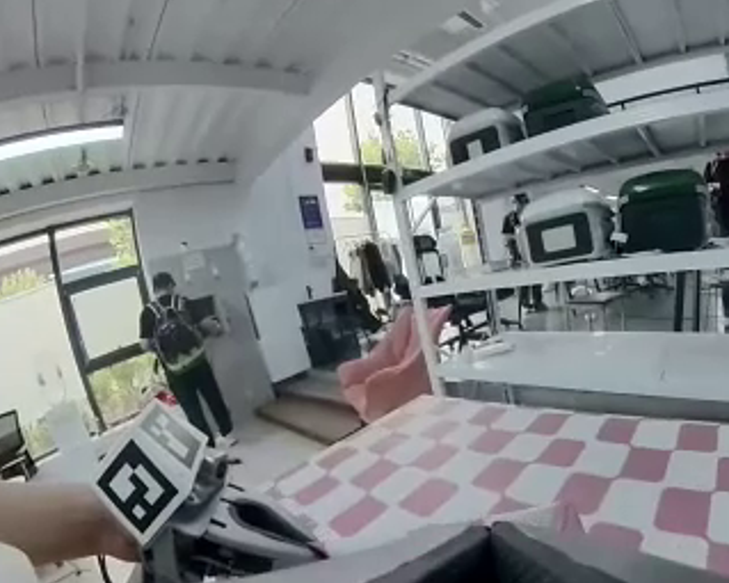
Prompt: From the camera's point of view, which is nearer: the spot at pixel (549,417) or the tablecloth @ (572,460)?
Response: the tablecloth @ (572,460)

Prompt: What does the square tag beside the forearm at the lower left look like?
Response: It is white with a bold black-and-white square pattern.

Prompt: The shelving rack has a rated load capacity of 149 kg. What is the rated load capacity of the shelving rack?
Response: The rated load capacity of the shelving rack is 149 kg.

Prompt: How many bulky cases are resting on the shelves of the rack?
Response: Four cases

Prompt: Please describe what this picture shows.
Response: The picture shows a bright indoor workspace with a checkered table surface, a shelving rack holding cases, an armchair, large windows and a person wearing a backpack.

